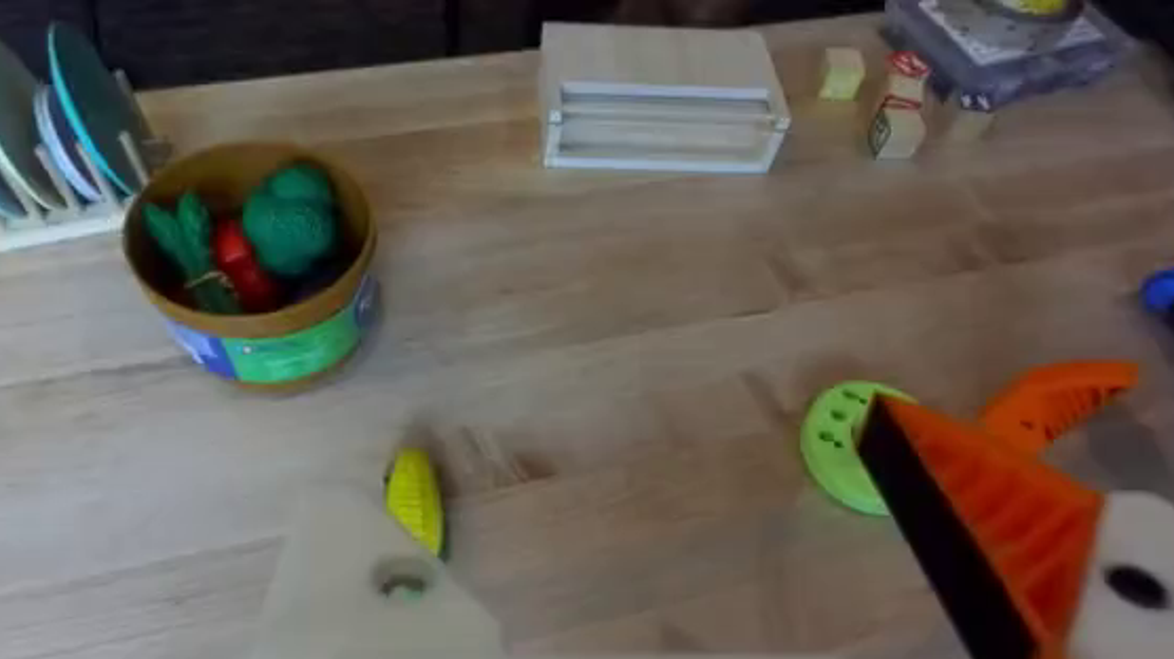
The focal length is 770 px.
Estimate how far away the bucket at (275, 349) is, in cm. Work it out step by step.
Physical size ≈ 15.0 cm
Opposite edges: (250, 144), (250, 387)
Size in the image = 387 - 144 = 243 px
Distance = focal length * physical size / size in the image = 770 * 15.0 / 243 = 47.5 cm
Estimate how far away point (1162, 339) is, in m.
0.563
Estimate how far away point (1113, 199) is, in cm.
63.7
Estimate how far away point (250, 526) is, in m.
0.445
